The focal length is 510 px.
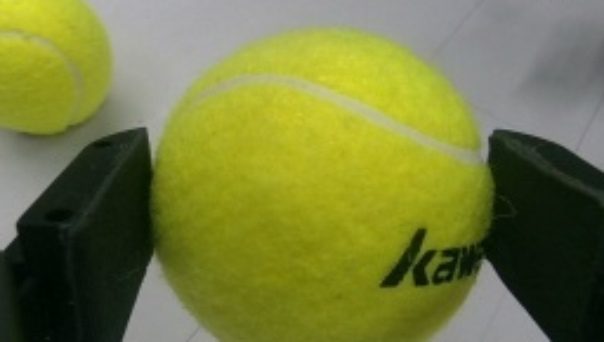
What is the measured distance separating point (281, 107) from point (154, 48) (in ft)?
0.776

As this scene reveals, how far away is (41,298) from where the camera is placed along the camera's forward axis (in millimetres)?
70

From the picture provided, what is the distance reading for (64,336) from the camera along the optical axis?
0.071 meters

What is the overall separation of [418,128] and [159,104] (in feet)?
0.685

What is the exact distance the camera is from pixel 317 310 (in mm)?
70

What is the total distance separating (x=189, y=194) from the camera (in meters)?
0.075

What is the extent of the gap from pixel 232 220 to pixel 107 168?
0.086 feet

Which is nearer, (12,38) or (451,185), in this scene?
(451,185)

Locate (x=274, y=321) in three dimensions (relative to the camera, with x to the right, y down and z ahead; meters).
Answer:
(-0.004, 0.022, 0.072)

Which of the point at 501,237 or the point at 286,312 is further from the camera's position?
the point at 501,237

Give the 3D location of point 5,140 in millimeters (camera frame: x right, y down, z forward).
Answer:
(-139, -14, 236)

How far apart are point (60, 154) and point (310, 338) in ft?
0.653

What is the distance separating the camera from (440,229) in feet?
0.233

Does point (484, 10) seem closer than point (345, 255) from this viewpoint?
No

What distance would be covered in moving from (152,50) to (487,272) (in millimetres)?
206

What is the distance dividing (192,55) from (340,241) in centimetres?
24.0

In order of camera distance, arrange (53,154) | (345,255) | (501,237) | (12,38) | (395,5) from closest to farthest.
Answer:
1. (345,255)
2. (501,237)
3. (12,38)
4. (53,154)
5. (395,5)

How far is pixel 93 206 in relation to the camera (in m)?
0.072

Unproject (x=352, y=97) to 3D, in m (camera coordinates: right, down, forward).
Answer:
(0.007, -0.010, 0.071)

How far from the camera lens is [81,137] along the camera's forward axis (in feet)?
0.788

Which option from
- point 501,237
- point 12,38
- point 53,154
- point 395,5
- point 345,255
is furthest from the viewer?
point 395,5

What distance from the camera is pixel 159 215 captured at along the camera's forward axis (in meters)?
0.084

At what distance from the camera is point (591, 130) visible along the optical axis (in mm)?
285
